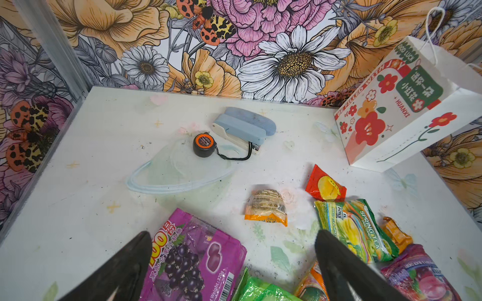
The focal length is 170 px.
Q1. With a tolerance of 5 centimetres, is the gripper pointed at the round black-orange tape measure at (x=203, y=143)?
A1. No.

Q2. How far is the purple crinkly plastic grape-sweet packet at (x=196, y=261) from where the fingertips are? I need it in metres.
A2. 0.210 metres.

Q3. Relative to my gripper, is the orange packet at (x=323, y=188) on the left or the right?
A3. Right.

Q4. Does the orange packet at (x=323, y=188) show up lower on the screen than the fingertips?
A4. No.

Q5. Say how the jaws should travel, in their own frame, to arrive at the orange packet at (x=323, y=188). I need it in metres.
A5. 0.228 metres to the right, 0.194 metres down and 0.269 metres forward.

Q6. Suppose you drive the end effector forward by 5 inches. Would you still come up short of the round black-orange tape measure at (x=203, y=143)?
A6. Yes.

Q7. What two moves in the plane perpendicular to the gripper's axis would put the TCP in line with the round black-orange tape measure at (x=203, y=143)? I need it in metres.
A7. 0.074 metres to the left and 0.097 metres down.

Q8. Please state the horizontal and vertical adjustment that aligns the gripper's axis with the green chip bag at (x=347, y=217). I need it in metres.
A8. 0.261 metres to the right and 0.225 metres down.

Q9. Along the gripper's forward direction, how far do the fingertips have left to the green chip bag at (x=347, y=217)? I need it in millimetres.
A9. 211 millimetres.

